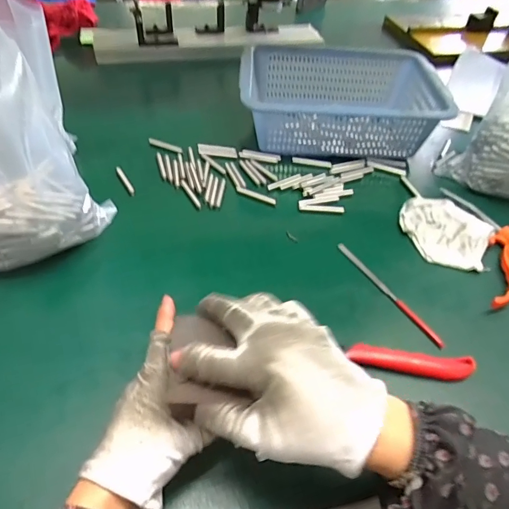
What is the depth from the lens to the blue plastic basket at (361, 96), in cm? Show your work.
Opposite edges: (240, 98), (457, 107)
True size across the line of sight ≈ 34.4 cm
Size in pixels = sqrt((457 - 240)^2 + (107 - 98)^2) = 217 px
Focal length ≈ 410 px
Depth = focal length * true size / size in pixels = 410 * 34.4 / 217 = 65.0 cm
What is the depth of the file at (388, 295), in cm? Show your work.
Opposite edges: (338, 244), (444, 347)
True size across the line of sight ≈ 16.0 cm
Size in pixels = sqrt((444 - 338)^2 + (347 - 244)^2) = 148 px
Depth = focal length * true size / size in pixels = 410 * 16.0 / 148 = 44.3 cm
